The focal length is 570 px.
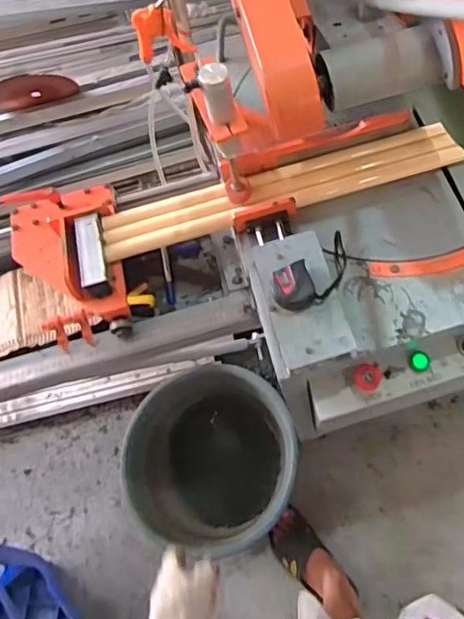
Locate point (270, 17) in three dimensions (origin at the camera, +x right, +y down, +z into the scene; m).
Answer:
(0.049, -0.383, 0.687)

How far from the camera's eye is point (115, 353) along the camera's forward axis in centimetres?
98.4

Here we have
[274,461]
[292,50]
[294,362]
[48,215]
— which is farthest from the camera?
[274,461]

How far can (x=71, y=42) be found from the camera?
200.4 centimetres

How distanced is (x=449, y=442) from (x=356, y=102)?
1.035m

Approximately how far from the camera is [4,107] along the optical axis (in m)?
1.819

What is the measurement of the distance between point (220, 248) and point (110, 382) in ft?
2.472

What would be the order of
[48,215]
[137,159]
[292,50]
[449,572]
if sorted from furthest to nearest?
[137,159]
[449,572]
[48,215]
[292,50]

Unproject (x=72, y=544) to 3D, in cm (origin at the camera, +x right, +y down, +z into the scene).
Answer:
(-38.5, 56.3, 157.3)

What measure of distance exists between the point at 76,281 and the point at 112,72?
1243 millimetres

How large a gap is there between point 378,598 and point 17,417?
1.033 m

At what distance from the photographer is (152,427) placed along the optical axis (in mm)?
1485

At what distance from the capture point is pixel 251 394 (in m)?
1.550

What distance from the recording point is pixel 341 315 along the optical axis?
0.832 m

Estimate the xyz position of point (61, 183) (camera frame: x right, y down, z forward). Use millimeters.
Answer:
(-537, -407, 1805)

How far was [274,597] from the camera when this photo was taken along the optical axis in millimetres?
1476

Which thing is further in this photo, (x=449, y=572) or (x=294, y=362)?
(x=449, y=572)

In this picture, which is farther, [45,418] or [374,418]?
[45,418]

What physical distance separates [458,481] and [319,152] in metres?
0.936

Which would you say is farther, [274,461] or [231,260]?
[274,461]

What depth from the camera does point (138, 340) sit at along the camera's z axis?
97.1 cm

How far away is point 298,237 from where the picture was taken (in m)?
0.883

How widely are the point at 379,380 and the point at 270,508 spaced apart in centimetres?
62.0
